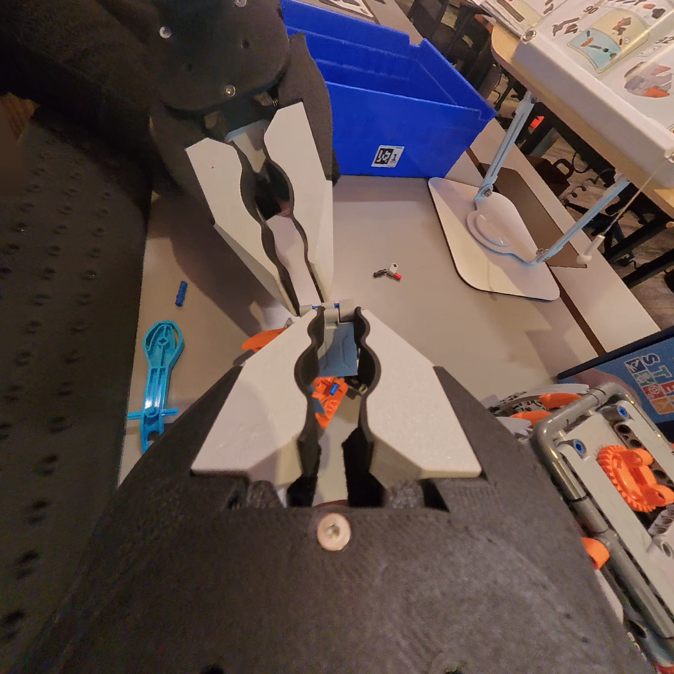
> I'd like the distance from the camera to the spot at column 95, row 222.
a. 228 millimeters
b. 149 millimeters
a.
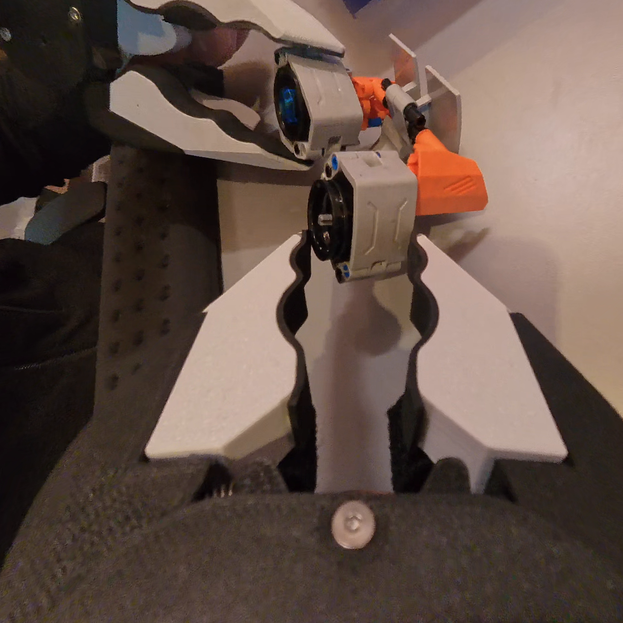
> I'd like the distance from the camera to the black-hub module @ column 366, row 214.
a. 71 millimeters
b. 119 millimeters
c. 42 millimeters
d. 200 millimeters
b.
